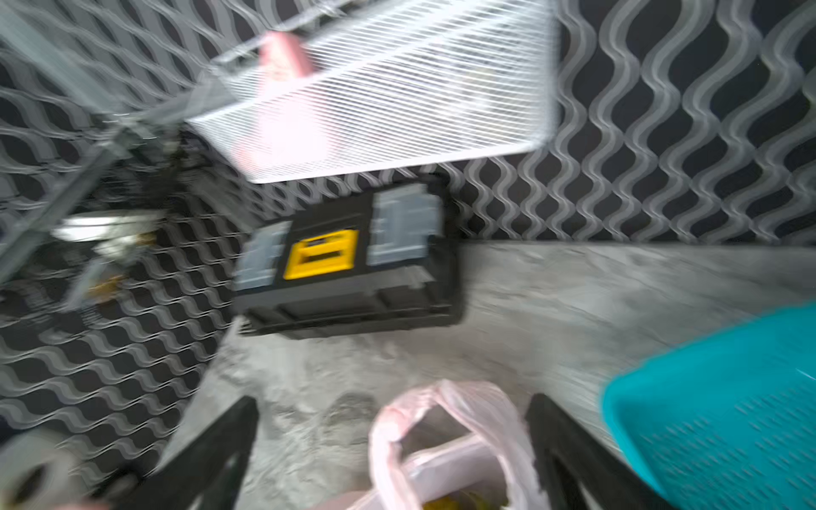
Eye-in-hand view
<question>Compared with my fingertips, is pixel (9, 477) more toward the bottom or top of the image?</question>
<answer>bottom</answer>
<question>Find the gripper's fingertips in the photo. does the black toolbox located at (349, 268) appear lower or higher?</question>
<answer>higher</answer>
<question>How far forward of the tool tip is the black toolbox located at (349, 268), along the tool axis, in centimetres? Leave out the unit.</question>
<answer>30.5</answer>
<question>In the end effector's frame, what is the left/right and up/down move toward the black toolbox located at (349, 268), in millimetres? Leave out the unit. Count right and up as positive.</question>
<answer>(-71, -124)</answer>
